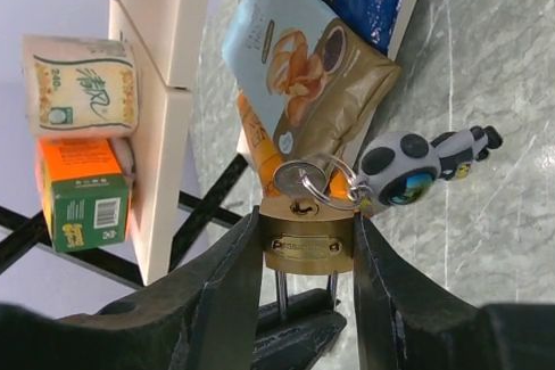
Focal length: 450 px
Robot, how far are your fingertips from the brass padlock (inches)?
0.4 inches.
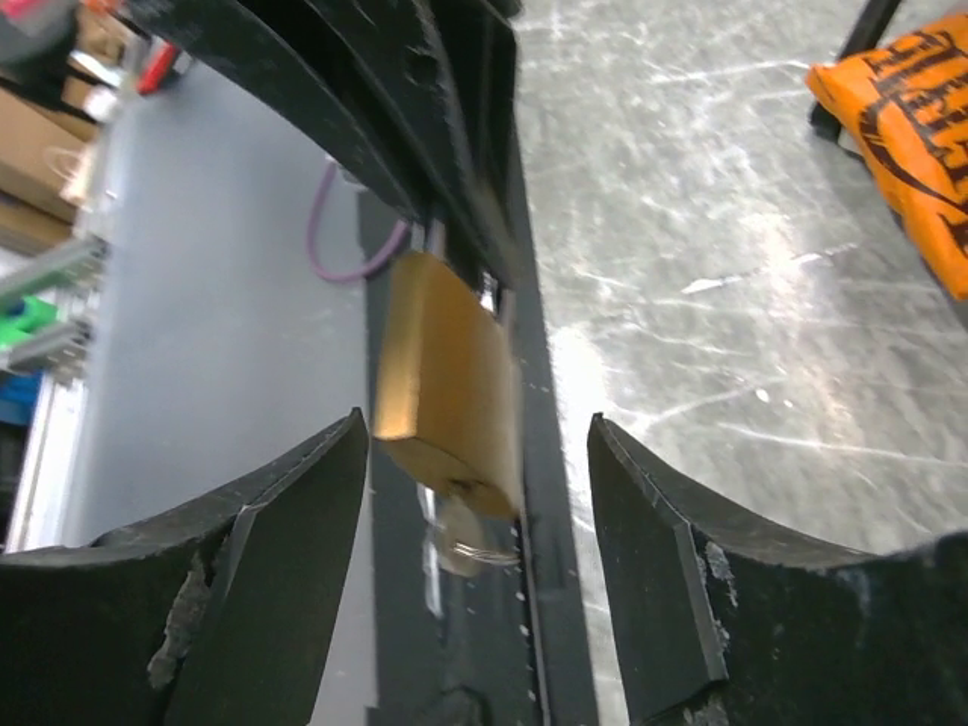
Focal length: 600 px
Robot, how far are your fingertips from the padlock near (445, 416) (inches)?
0.6 inches.
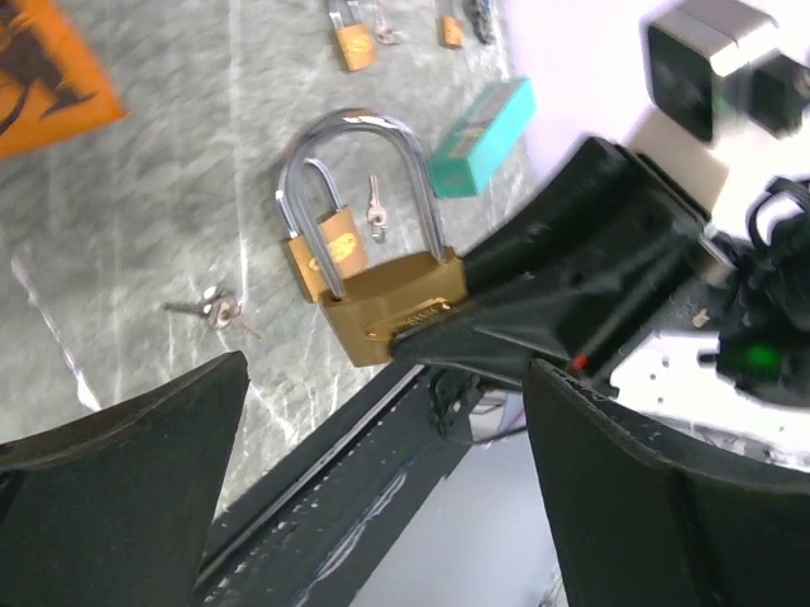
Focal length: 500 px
Robot, how far are your fingertips from the teal box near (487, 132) (inches)?
15.6 inches.
